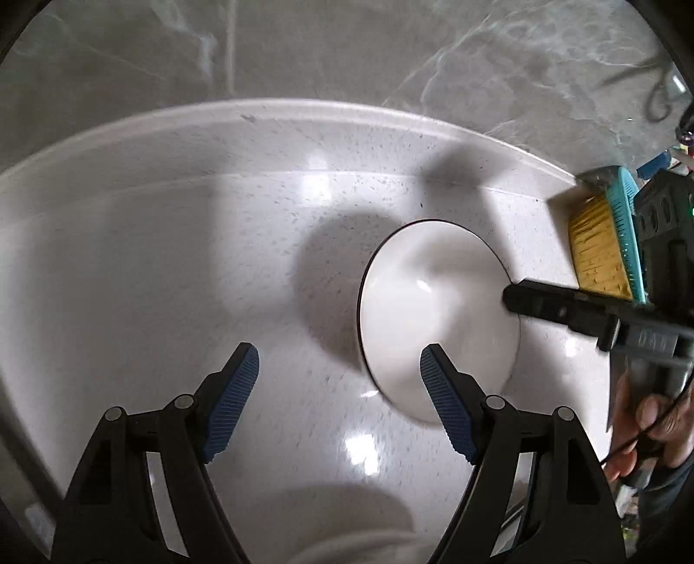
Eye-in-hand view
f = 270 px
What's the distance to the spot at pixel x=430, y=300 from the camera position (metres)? Looks like 0.240 metres.
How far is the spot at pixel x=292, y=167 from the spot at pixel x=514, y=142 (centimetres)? My estimate is 27.6 centimetres.
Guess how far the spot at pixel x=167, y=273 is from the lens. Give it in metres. Roughly 0.184 metres.
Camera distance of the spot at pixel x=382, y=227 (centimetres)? Maybe 25.5 centimetres.
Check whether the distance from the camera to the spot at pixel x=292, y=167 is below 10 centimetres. No
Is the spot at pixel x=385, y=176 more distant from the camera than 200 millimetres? Yes
